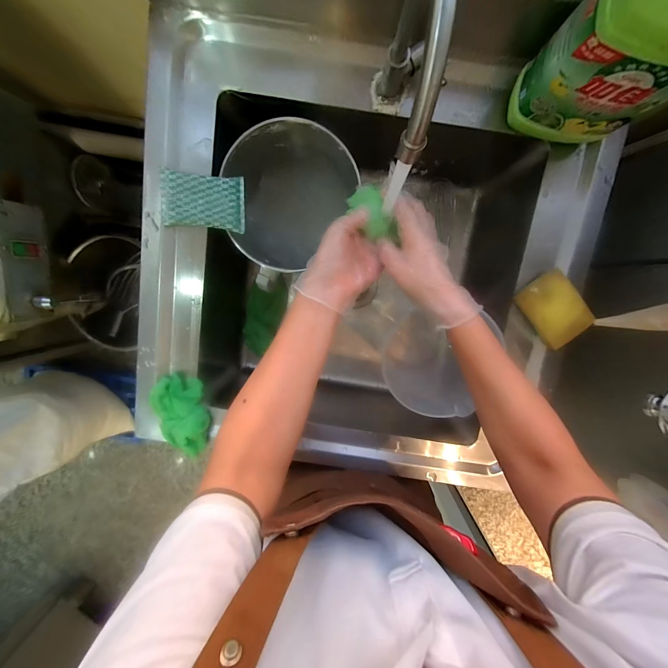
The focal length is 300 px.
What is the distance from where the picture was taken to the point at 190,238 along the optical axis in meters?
0.478

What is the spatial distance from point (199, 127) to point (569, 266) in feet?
2.010

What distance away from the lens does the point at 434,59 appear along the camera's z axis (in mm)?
211

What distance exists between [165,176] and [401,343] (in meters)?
0.563

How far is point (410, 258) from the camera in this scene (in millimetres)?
365

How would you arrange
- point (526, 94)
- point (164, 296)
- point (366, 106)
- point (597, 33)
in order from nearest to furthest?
point (597, 33), point (526, 94), point (366, 106), point (164, 296)

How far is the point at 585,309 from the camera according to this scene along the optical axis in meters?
0.447

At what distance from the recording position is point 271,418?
0.959 ft

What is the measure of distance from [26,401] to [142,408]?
702 mm

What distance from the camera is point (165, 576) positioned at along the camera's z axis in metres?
0.184

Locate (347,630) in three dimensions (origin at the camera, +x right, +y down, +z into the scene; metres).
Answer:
(0.008, 0.176, 0.177)

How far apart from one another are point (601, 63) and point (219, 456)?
54.4 cm

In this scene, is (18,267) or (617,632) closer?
(617,632)

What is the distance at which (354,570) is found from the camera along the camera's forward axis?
0.222m

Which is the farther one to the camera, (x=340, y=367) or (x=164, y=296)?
(x=340, y=367)

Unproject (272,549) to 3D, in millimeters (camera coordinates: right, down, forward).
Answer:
(-42, 147, 203)

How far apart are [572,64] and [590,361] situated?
0.488 m

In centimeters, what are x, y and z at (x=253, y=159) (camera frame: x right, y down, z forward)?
(-15.6, -33.9, 58.0)

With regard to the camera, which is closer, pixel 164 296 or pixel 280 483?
pixel 280 483

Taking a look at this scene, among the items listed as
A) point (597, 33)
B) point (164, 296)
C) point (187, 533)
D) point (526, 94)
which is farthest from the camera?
point (164, 296)

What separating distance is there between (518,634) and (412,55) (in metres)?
0.595

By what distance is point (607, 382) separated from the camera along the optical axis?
555mm

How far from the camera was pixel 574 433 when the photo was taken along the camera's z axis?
61.8 centimetres
